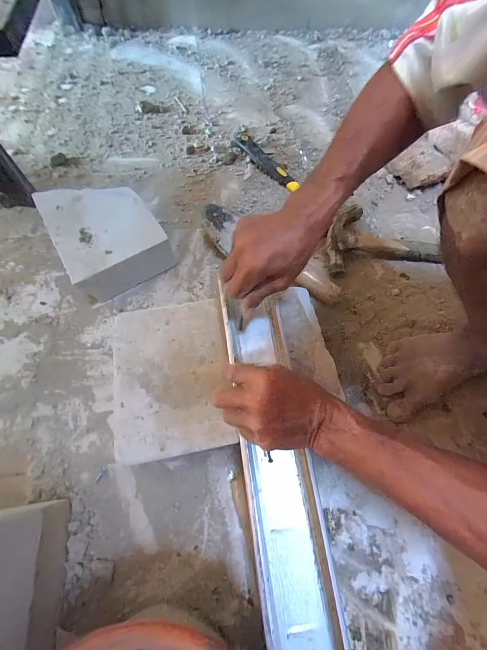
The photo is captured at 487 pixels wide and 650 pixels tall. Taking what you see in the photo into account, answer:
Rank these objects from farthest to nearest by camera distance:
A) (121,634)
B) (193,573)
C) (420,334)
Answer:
(420,334), (193,573), (121,634)

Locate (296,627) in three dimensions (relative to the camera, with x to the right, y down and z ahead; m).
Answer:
(0.053, 0.302, 0.281)

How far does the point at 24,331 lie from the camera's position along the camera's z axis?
0.45 meters

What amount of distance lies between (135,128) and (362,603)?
0.96 meters

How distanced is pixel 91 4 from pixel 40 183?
0.64 m

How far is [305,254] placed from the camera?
0.949 feet

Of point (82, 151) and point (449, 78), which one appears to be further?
point (82, 151)

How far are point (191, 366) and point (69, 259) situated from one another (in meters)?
0.25

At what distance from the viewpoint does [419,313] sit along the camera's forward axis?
492 millimetres

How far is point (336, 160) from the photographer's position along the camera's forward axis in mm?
287

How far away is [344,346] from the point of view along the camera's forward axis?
18.49 inches

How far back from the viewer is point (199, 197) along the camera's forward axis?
595mm

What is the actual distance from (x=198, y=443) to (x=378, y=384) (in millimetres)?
287

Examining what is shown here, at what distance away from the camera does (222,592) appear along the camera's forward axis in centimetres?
33.3

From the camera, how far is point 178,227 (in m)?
0.56

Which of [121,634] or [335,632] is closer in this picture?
[121,634]

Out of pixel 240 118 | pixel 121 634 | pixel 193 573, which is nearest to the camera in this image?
pixel 121 634

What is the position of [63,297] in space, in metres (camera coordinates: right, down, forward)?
(-0.309, -0.048, 0.482)

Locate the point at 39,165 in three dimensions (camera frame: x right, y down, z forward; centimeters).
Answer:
(-44.1, -34.5, 60.8)

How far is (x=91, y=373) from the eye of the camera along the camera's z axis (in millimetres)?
432

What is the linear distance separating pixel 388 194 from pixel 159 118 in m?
0.57

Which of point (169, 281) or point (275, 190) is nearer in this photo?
point (169, 281)

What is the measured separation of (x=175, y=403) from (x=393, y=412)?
0.32 metres
